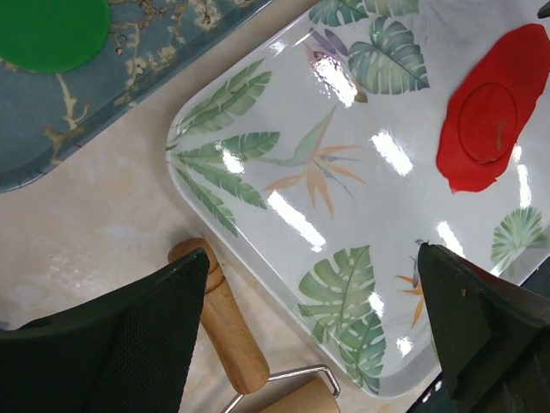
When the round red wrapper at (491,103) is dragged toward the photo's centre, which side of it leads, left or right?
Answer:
Left
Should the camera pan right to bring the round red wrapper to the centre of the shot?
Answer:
Yes
